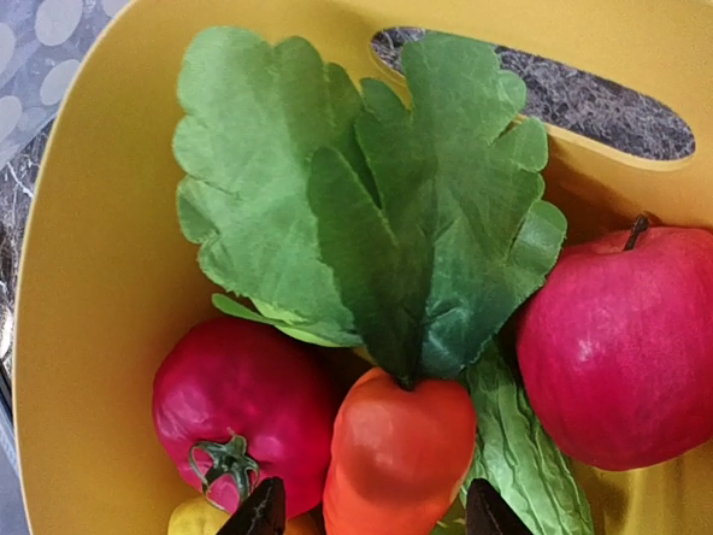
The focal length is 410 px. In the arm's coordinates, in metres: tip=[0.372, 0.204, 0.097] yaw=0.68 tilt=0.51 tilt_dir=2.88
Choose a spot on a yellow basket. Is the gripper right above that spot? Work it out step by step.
Yellow basket: pixel (113, 286)
Where the gripper would land: (383, 488)
Offset right in the picture ≈ -0.087 m
Offset up in the picture ≈ 0.053 m
Picture right, in the arm's axes = (cos(yaw), sin(yaw)) = (cos(0.68), sin(0.68)) = (0.778, 0.629)
Picture up, in the arm's axes = (-sin(yaw), cos(yaw)) = (-0.629, 0.778)
Move = offset right · picture right + offset up · picture up = -0.087 · (0.778, 0.629) + 0.053 · (-0.629, 0.778) = (-0.101, -0.013) m
New position = tip + move = (0.372, 0.204) + (-0.101, -0.013) = (0.271, 0.191) m
Distance to move = √((-0.101)² + (-0.013)²) = 0.102 m
Lined up (within 0.02 m)? 0.102 ≥ 0.02, so no
